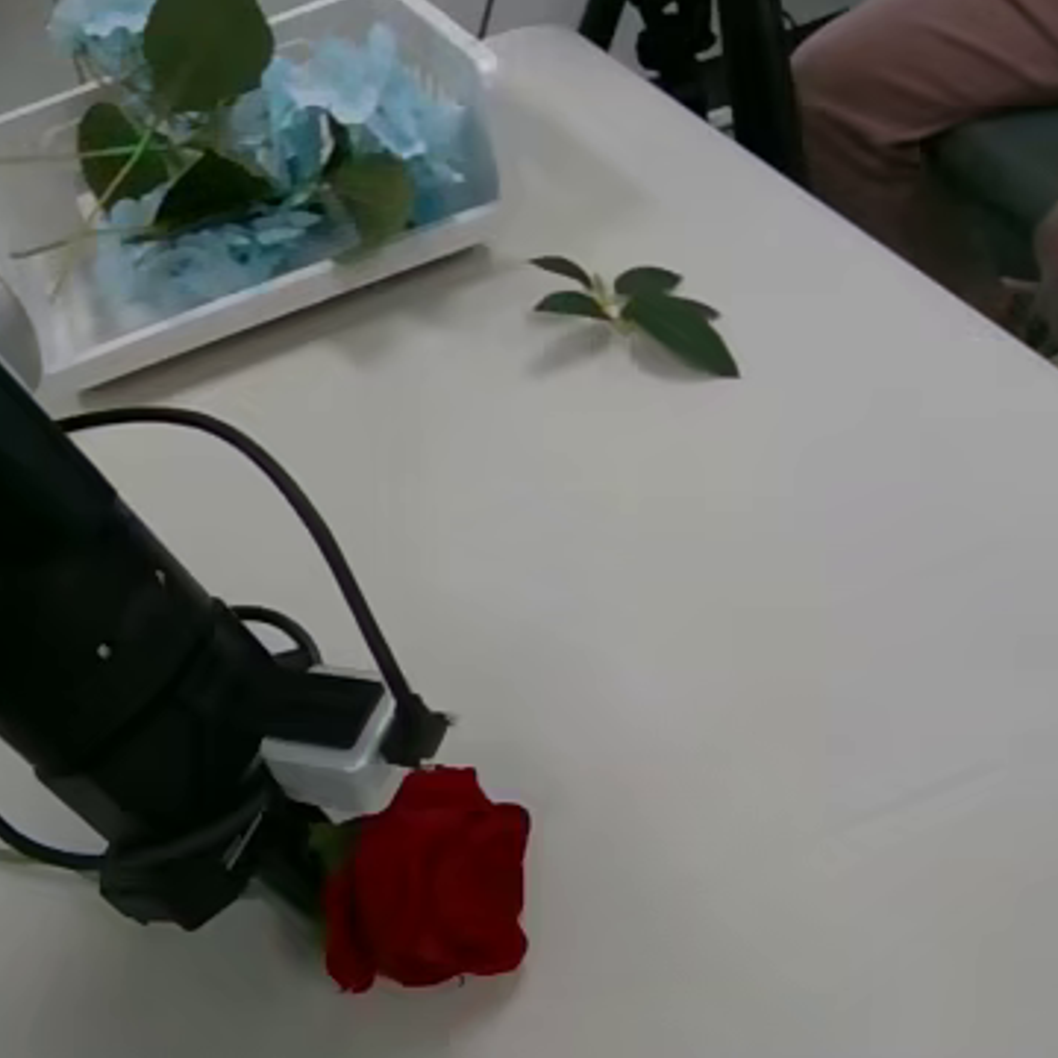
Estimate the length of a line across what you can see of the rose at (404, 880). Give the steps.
Physical size ≈ 7.2 cm
Edges: (327, 880), (521, 880)
Apparent size = 521 - 327 = 194 px
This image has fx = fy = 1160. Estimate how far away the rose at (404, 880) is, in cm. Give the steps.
Depth = focal length · physical size / apparent size = 1160 · 7.2 / 194 = 43.1 cm
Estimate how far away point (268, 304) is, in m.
0.760
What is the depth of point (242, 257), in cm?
78.3
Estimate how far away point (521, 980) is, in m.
0.438
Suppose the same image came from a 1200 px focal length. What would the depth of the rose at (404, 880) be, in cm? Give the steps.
Depth = focal length · physical size / apparent size = 1200 · 7.2 / 194 = 44.5 cm
